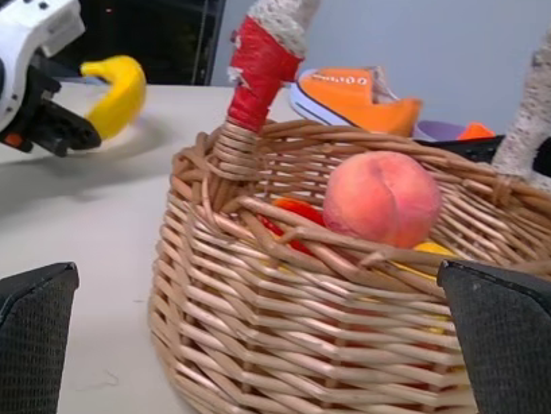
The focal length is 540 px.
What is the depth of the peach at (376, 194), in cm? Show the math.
True size ≈ 5.8 cm
Edges: (329, 184), (440, 209)
Apparent size = √((440 - 329)² + (209 - 184)²) = 114 px
Distance from the camera = focal length × true size / apparent size = 540 × 5.8 / 114 = 27.5 cm
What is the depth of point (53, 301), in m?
0.09
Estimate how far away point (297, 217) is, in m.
0.17
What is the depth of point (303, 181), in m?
0.32
